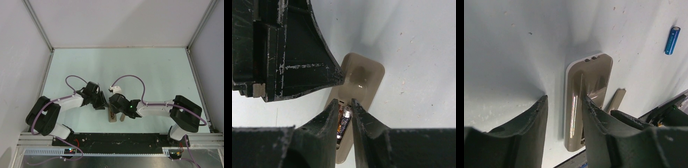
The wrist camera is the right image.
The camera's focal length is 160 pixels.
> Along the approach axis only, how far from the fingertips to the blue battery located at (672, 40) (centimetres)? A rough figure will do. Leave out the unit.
10
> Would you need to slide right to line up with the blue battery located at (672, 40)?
yes
